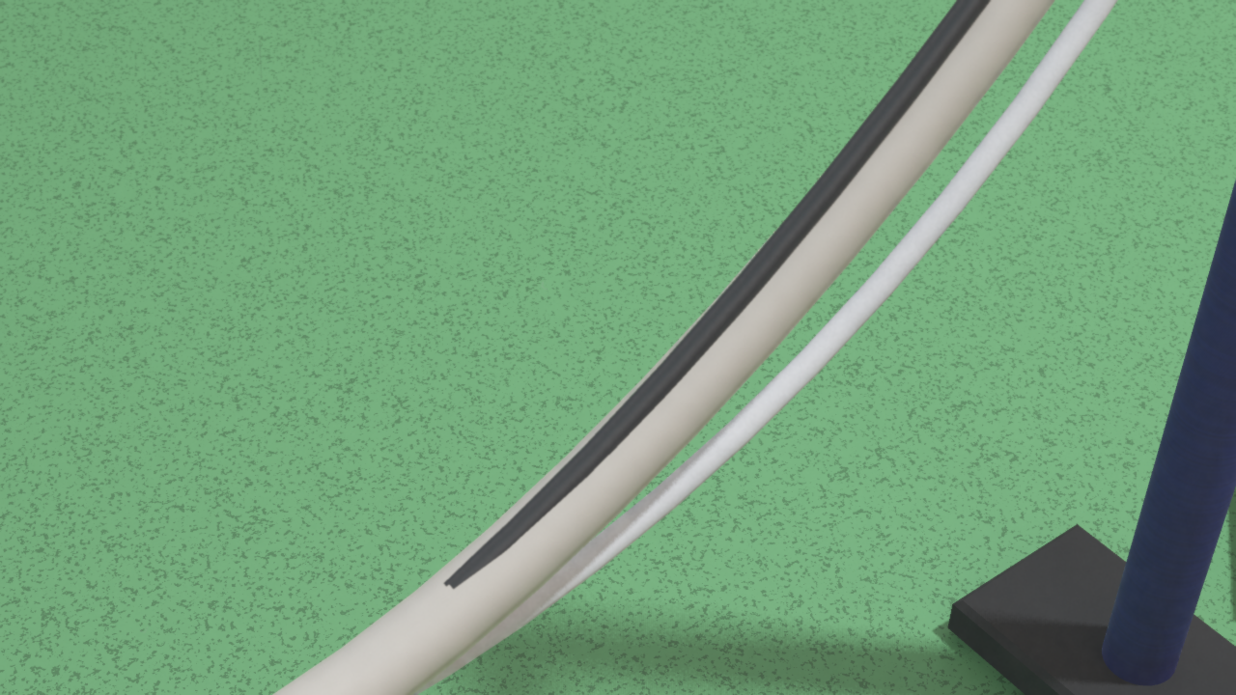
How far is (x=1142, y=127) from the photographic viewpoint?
787mm

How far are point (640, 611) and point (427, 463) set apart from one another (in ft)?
0.31

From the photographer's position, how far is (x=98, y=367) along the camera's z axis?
66.2 centimetres

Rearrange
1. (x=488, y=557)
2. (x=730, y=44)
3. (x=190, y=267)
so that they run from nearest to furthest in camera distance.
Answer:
1. (x=488, y=557)
2. (x=190, y=267)
3. (x=730, y=44)

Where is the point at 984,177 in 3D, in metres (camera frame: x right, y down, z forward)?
(0.068, -0.032, 0.353)

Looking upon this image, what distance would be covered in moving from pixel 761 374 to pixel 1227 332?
228 mm

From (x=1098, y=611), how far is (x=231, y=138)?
0.40 metres

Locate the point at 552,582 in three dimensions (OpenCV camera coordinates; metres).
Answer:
(-0.012, 0.042, 0.339)

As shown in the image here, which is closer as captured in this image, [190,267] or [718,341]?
[718,341]

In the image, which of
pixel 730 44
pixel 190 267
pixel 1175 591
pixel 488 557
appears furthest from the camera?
pixel 730 44

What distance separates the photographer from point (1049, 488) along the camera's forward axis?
2.052 ft

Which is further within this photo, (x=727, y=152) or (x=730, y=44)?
(x=730, y=44)

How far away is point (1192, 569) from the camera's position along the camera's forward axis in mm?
513

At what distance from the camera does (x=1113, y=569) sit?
0.58 meters

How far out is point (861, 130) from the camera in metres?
0.33

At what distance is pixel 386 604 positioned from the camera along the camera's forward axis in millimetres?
582

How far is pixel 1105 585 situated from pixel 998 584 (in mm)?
32

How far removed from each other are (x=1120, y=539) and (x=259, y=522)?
277mm

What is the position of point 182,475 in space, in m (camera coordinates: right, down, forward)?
(-0.143, 0.042, 0.623)

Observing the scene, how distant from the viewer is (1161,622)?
1.728 ft

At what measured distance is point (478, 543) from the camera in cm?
32.5

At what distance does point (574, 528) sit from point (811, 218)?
0.220 feet
